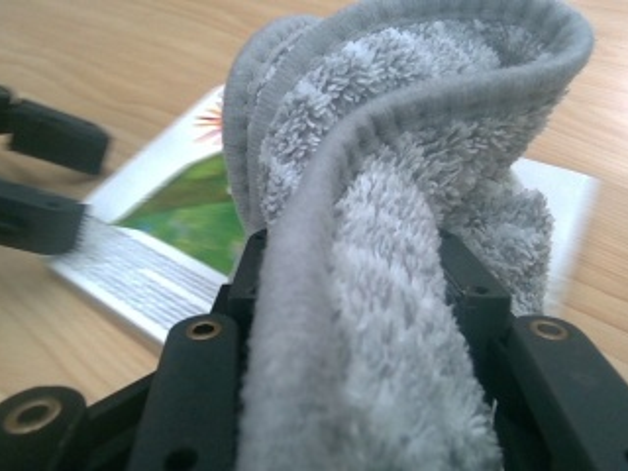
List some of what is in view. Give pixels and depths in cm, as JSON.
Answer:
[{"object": "book", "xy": [163, 244], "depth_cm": 16.1}, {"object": "fluffy grey towel", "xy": [389, 197], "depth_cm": 8.5}]

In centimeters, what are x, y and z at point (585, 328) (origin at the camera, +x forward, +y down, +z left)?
(13.7, 3.0, -8.8)

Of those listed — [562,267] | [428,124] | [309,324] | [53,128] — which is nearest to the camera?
[309,324]

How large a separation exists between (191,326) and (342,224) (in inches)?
1.27

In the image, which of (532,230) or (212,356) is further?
(532,230)

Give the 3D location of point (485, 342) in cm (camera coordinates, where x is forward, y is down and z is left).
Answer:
(7.7, 1.9, -3.1)

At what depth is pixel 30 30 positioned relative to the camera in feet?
1.076

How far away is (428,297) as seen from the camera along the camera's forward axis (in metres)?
0.073

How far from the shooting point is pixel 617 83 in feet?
0.694

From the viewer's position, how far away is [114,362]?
14.8 cm

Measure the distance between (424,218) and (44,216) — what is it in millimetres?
134

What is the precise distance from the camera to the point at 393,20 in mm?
100

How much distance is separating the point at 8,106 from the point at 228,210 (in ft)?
0.345

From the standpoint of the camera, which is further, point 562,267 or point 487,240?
point 562,267

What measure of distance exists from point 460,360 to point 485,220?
5.0cm

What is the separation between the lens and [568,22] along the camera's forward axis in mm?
98

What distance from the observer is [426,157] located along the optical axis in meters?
0.094

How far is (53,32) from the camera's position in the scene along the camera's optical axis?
322 millimetres
